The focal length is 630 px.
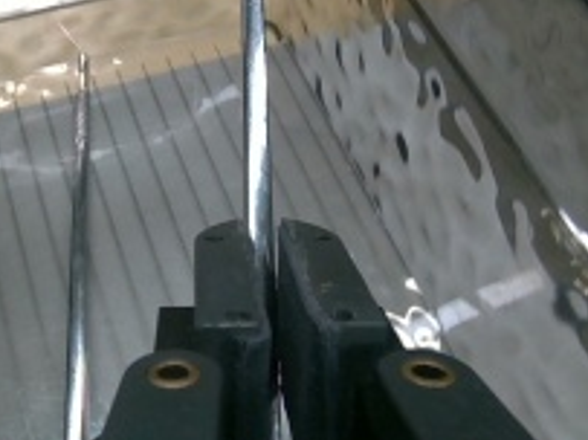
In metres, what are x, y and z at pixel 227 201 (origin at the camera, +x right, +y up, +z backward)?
(-0.024, 0.007, -0.219)

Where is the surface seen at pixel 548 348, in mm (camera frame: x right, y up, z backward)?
(62, -32, -163)

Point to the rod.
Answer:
[259,68]

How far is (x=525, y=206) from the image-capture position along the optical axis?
0.511 ft

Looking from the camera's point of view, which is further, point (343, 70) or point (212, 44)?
point (212, 44)

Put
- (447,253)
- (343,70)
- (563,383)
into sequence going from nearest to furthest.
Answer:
(563,383) < (447,253) < (343,70)

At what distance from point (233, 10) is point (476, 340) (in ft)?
0.499

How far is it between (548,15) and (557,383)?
10.4 centimetres

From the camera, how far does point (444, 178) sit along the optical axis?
0.602 feet

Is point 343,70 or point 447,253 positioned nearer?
point 447,253

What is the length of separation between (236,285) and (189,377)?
0.067ft

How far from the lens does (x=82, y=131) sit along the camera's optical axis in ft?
0.732

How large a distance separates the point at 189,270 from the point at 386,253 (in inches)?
2.63

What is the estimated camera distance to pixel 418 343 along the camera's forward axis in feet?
0.671

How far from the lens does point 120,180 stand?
21.6 cm

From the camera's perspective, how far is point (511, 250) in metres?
0.166

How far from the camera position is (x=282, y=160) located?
23.1 centimetres

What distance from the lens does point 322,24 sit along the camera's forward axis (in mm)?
224
